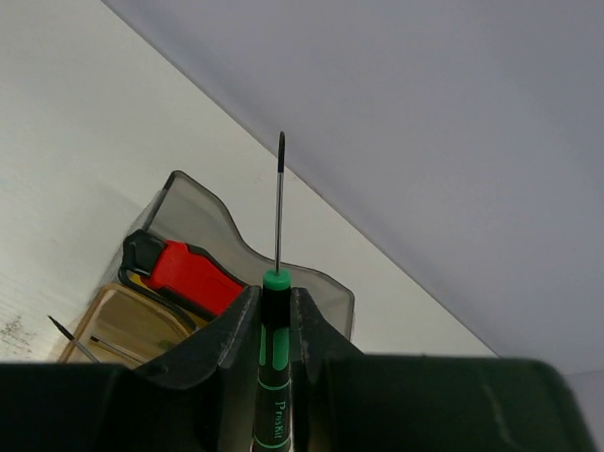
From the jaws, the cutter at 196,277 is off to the left as seen in the photo.
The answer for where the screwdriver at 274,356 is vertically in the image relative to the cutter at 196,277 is down.
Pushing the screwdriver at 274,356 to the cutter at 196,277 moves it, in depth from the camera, farther
